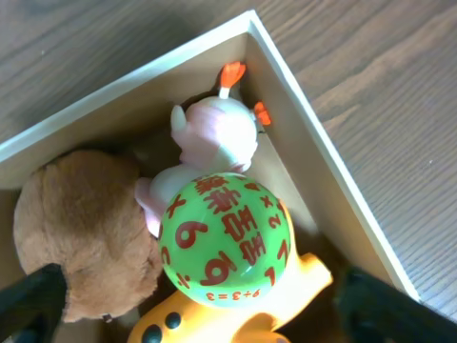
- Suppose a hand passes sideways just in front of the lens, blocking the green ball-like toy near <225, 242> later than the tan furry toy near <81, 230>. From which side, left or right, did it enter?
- Left.
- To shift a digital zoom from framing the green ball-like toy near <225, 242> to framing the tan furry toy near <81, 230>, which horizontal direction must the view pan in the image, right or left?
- Left.
